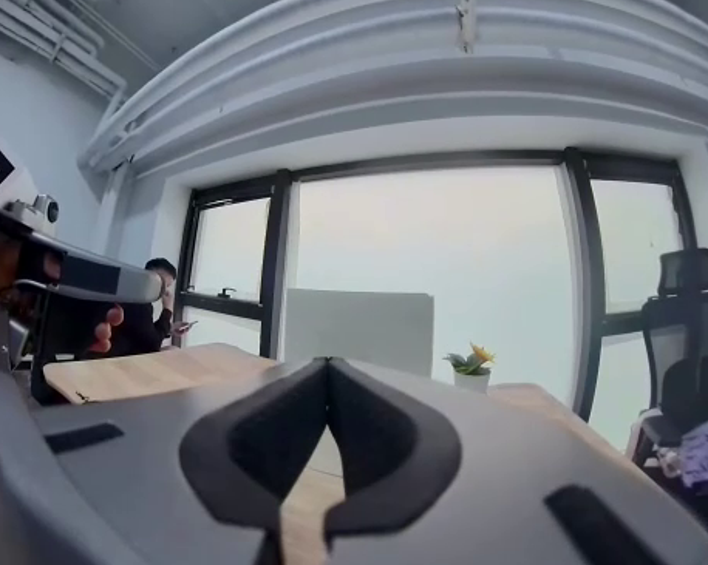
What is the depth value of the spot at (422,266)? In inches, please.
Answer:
That's 47.1 inches.
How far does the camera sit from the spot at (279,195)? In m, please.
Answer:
1.343 metres from the camera.
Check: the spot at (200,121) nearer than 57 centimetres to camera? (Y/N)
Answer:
N
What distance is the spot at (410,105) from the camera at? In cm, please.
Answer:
I'd say 88.4 centimetres.
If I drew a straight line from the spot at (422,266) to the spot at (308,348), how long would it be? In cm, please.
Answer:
They're about 93.7 centimetres apart.
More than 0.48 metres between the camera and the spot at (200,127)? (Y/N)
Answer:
Y
